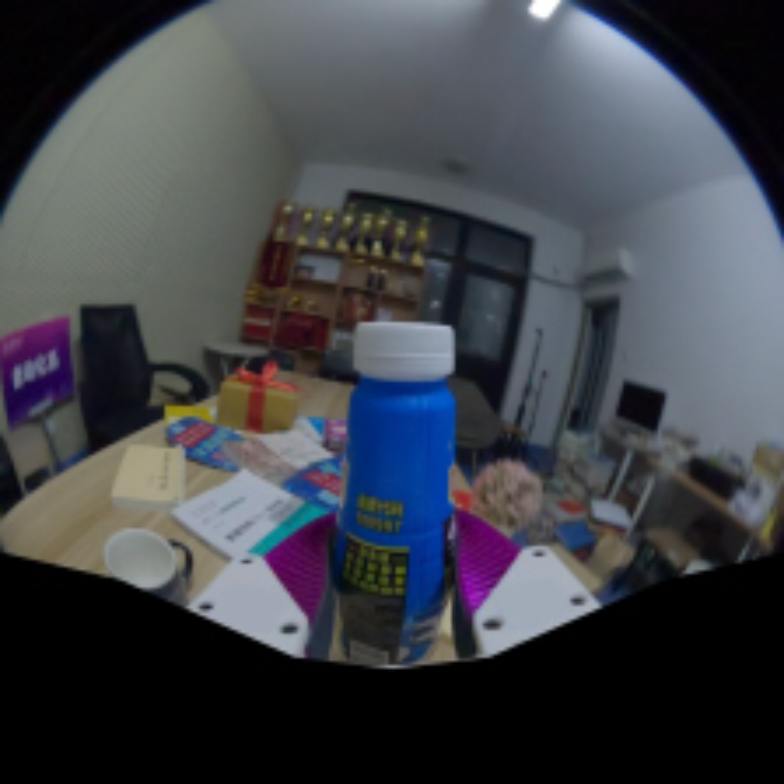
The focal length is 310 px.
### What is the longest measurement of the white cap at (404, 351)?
2.9 cm

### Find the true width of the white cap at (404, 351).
1.6 cm

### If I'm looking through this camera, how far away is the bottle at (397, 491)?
8.6 cm

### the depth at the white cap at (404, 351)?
8.5 cm

